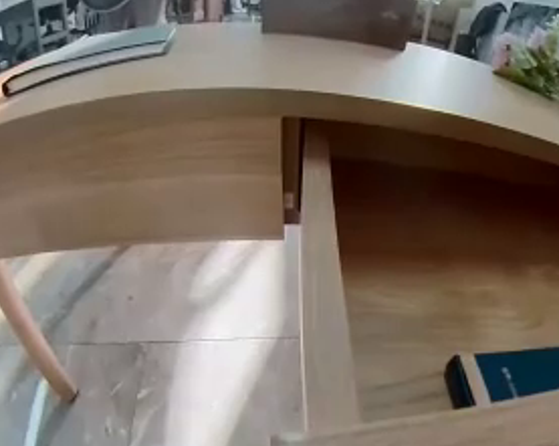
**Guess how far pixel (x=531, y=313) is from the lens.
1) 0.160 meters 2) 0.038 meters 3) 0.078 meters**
1)

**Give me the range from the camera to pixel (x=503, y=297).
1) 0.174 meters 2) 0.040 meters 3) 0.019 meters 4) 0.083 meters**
1)

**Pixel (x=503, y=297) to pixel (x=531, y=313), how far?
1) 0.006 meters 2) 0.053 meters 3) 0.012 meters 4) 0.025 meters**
4)

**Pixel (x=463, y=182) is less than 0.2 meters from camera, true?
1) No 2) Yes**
1)

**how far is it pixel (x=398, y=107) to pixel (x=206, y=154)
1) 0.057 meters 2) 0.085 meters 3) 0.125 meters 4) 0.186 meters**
3)

